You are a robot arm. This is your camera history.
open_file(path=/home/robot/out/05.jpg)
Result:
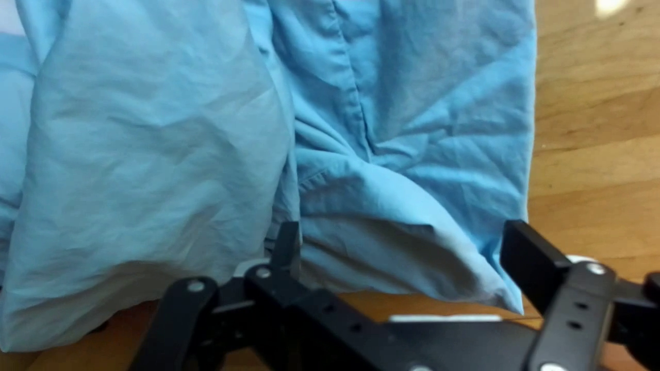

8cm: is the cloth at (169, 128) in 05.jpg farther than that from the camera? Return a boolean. true
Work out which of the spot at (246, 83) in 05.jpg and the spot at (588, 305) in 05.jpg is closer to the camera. the spot at (588, 305) in 05.jpg
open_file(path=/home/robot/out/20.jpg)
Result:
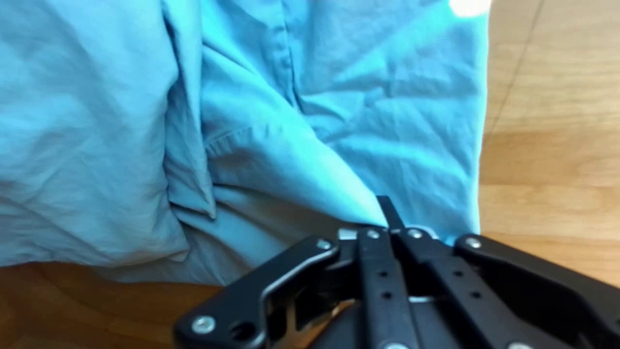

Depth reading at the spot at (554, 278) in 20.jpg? 10.1cm
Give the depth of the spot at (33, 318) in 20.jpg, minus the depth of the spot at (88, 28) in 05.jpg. 26.8cm
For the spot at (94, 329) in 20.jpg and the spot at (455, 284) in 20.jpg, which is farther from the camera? the spot at (94, 329) in 20.jpg
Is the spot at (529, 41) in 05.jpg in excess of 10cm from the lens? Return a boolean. true
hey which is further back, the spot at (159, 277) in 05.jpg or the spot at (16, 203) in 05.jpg the spot at (159, 277) in 05.jpg
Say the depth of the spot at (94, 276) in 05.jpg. 18.7cm
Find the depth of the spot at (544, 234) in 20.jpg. 19.5cm
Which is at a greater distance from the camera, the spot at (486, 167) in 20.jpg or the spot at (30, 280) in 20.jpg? the spot at (30, 280) in 20.jpg
